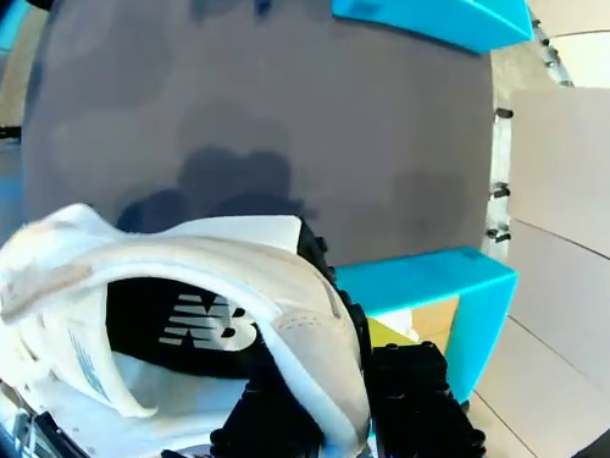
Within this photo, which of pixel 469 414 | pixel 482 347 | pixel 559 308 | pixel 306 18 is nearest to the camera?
pixel 306 18

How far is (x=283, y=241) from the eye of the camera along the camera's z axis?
0.127m

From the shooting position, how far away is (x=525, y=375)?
1.127 meters

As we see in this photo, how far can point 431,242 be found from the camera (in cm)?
43.1

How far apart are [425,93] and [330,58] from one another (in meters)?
0.167

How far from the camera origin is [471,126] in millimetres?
373

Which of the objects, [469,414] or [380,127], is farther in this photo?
[469,414]

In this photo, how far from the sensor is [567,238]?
0.793m

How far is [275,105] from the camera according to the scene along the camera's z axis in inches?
12.85

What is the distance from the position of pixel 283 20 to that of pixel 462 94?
13.12 inches

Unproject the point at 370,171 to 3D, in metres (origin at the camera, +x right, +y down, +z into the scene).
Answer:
(0.098, -0.087, 0.375)

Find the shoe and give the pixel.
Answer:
(162, 292)

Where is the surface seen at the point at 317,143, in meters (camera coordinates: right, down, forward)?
(0.016, -0.121, 0.351)

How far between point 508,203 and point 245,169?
1.608 metres

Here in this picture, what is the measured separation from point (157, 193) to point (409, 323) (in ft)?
1.505

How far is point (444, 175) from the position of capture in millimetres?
394

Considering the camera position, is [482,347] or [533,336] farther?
[533,336]

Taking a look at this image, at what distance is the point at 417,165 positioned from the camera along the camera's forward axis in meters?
0.382
